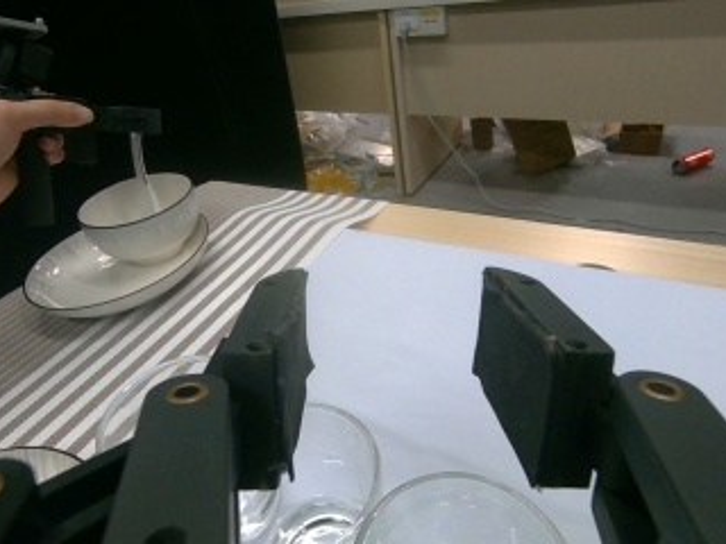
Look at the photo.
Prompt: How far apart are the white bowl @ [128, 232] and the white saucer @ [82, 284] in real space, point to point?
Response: 99 mm

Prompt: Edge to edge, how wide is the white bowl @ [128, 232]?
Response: 103 mm

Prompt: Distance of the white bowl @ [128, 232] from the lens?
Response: 452 mm

